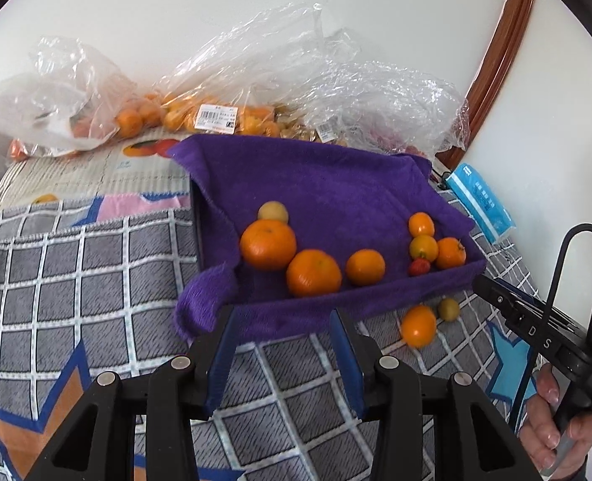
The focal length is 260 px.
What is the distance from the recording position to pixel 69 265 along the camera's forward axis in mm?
143

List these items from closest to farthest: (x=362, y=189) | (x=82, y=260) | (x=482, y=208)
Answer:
(x=82, y=260) < (x=362, y=189) < (x=482, y=208)

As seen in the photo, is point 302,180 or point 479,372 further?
point 302,180

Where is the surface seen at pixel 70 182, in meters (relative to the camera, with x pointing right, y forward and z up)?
(-0.239, 0.192, 0.065)

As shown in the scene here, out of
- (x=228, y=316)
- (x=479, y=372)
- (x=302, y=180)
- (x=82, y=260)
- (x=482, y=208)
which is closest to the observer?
(x=228, y=316)

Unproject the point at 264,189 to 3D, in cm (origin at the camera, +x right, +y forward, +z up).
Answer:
(-3.2, 26.4, 5.3)

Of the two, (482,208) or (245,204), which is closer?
(245,204)

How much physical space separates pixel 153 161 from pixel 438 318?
1.148 ft

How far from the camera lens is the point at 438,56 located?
0.41m

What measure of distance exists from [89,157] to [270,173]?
8.92 inches

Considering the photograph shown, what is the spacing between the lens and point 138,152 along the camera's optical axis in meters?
0.25

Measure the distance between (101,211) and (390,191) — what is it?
13.81 inches

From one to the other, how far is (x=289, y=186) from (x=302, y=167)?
0.141 feet

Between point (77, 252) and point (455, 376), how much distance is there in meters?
0.25

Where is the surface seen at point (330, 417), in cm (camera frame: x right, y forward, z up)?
(2.4, 13.8, -11.5)

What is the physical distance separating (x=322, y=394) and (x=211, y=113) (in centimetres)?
33.5

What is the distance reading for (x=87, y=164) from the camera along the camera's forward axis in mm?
216

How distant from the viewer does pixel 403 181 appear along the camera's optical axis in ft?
1.20

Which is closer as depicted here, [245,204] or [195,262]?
[195,262]

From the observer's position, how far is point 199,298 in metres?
0.13

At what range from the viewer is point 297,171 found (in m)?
0.30

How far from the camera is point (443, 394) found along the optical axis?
0.201 feet

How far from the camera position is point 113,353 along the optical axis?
0.12 metres
